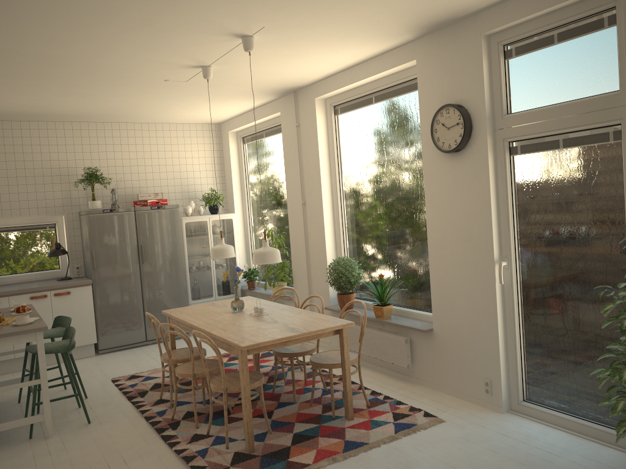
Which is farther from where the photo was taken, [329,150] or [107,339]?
[107,339]

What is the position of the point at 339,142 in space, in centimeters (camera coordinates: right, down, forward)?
(28, -93, 573)

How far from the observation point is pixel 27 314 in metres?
4.73

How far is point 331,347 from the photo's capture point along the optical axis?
19.1 ft

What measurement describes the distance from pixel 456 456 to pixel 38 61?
164 inches

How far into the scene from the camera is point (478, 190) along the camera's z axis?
398cm

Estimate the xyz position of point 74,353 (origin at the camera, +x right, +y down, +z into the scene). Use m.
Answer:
(-2.82, 1.46, 6.41)

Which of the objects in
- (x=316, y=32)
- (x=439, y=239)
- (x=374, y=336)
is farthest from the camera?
(x=374, y=336)

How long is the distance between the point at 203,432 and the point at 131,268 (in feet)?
10.7

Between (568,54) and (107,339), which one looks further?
(107,339)

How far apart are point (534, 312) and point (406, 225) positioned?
1474mm

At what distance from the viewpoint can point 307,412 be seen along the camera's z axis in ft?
14.0

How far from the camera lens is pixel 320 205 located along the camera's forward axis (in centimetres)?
583

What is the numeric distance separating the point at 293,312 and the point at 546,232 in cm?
203

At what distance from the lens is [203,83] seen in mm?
5348

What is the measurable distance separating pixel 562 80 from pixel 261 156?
14.5 ft

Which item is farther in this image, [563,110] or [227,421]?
[227,421]

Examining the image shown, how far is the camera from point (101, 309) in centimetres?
656

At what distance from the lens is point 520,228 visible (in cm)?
384

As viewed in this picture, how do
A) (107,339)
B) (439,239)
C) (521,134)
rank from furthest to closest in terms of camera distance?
(107,339) > (439,239) > (521,134)

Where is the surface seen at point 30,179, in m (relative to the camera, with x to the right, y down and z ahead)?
(-3.44, -0.62, 6.61)

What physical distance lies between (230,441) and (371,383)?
1.51 meters

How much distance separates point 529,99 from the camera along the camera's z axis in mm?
3691
